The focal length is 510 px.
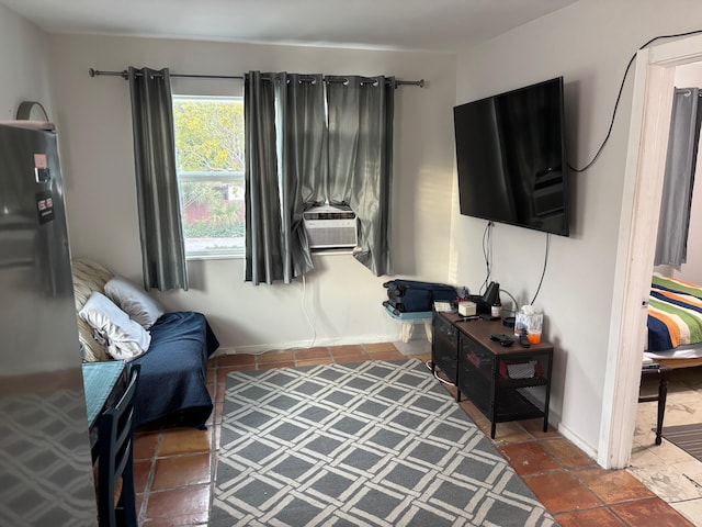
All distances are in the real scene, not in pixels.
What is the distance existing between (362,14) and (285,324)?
7.68 feet

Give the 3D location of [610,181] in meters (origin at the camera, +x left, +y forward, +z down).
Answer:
(-1.25, 2.45, -0.40)

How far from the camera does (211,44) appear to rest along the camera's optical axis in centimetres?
359

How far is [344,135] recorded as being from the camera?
3.83m

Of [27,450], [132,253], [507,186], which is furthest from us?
[132,253]

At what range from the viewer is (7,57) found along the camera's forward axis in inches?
109

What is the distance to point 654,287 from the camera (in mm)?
3939

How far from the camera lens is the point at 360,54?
3.83m

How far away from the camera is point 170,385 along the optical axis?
2.86m

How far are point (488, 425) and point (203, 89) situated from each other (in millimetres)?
2960

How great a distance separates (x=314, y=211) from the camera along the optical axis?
3947 mm

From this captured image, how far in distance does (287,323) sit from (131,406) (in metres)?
2.42

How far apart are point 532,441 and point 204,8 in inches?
118

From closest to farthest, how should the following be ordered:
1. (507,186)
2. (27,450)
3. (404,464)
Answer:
(27,450)
(404,464)
(507,186)

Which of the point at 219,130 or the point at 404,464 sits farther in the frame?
the point at 219,130

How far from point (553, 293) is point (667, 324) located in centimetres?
87

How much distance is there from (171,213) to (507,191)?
231 centimetres

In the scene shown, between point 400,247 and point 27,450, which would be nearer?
point 27,450

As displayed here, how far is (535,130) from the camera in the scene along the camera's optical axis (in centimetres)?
273

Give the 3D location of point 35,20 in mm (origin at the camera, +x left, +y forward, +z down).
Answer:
(1904, 3059, -1467)

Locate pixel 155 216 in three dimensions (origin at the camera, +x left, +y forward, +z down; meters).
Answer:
(1.39, 3.61, -0.33)

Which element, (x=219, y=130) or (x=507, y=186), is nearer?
(x=507, y=186)

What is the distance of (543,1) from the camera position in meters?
2.64
